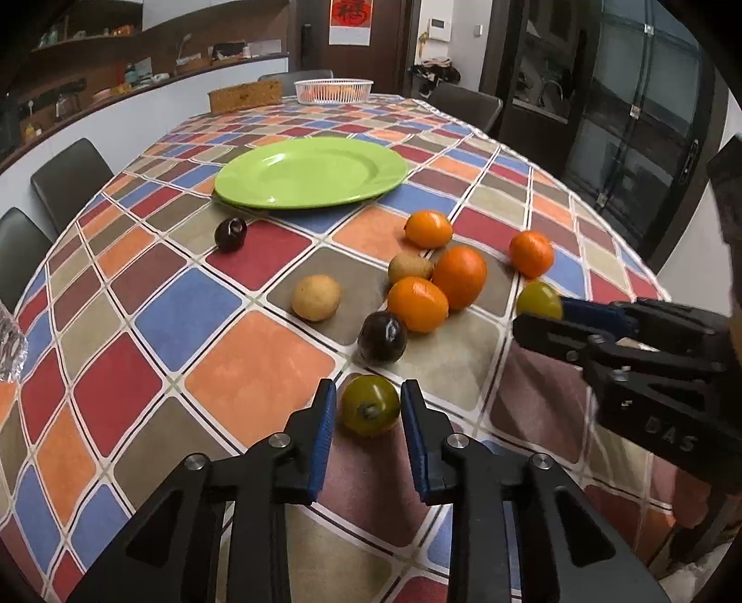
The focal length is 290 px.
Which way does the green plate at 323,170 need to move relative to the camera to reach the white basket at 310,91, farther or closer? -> farther
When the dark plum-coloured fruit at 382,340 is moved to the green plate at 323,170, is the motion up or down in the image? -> up
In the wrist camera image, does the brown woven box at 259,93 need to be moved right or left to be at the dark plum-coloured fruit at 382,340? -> right
